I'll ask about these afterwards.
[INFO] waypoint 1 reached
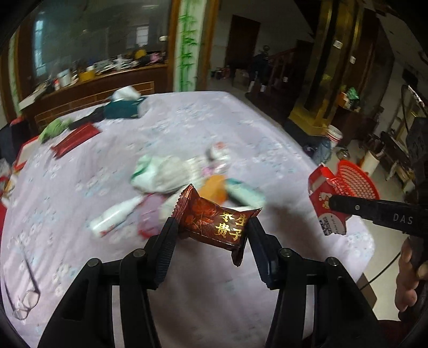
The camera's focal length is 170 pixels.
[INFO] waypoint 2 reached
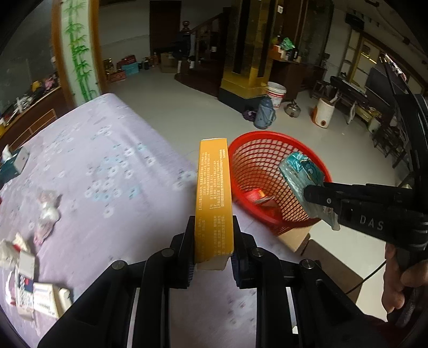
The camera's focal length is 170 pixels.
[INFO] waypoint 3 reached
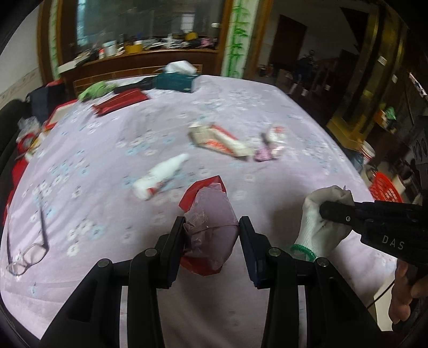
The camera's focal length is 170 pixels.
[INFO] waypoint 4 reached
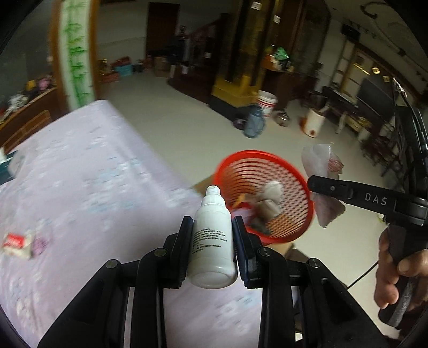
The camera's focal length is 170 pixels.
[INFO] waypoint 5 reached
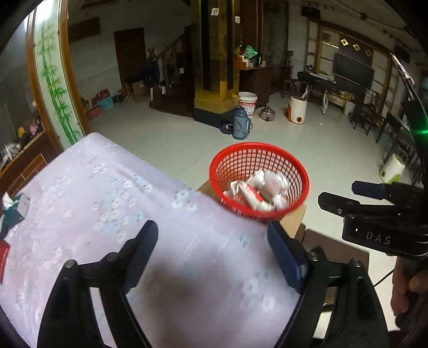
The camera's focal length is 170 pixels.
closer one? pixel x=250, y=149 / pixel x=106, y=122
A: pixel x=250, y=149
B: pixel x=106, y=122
A: pixel x=250, y=149
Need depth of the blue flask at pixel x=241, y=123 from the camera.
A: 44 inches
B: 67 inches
B: 67 inches
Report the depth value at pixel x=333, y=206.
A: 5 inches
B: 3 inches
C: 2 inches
A: 5 inches
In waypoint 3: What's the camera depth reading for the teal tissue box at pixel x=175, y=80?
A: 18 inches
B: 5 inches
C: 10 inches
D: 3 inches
A: 18 inches
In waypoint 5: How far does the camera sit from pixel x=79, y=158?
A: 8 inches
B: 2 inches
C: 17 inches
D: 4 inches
C: 17 inches
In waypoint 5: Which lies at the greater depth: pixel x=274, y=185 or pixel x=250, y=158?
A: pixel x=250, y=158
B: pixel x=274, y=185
A: pixel x=250, y=158
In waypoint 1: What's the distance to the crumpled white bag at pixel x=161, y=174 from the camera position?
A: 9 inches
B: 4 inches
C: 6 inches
A: 9 inches
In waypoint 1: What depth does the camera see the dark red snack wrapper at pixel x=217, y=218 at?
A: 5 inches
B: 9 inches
A: 5 inches
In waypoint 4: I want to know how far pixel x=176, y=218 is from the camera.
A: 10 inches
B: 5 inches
A: 10 inches
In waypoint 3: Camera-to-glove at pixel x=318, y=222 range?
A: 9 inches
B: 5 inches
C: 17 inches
B: 5 inches
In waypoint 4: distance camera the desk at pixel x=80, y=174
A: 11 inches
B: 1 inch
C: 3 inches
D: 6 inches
A: 11 inches
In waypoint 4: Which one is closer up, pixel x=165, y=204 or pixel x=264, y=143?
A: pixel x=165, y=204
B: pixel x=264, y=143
A: pixel x=165, y=204
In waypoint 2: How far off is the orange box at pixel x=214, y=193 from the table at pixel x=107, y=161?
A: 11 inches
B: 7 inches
A: 11 inches
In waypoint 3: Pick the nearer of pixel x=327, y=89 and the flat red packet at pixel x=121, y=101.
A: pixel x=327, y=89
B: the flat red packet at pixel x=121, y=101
B: the flat red packet at pixel x=121, y=101
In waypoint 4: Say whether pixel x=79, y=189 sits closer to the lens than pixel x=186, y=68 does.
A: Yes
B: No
A: Yes
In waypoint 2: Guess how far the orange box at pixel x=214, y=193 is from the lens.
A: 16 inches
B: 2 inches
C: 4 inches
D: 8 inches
C: 4 inches
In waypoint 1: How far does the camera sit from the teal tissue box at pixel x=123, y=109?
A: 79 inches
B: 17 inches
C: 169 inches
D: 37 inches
B: 17 inches
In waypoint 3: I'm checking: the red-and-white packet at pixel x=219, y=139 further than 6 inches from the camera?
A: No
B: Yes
B: Yes
